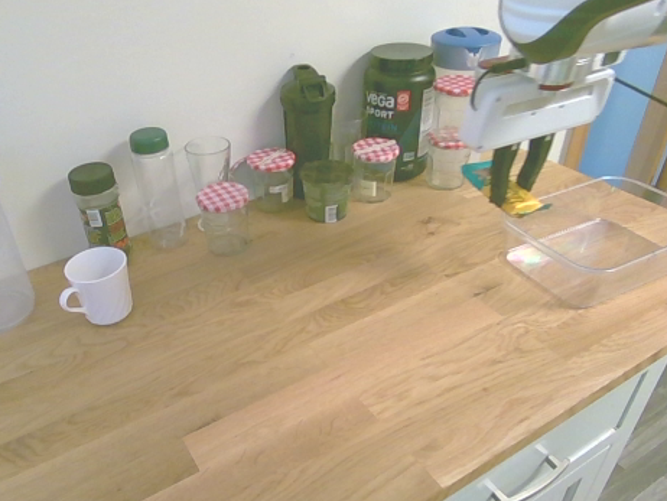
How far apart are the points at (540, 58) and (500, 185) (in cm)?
24.0
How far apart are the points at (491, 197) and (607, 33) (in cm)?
28.6
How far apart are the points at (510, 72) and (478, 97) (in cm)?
4.4
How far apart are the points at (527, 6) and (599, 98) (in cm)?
27.4
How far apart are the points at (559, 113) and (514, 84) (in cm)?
9.5
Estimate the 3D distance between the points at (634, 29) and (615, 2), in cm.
8.3
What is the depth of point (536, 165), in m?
0.716
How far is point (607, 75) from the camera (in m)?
0.655
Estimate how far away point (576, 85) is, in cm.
65.6
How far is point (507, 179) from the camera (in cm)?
70.9
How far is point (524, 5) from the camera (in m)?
0.479
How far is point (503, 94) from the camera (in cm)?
61.1
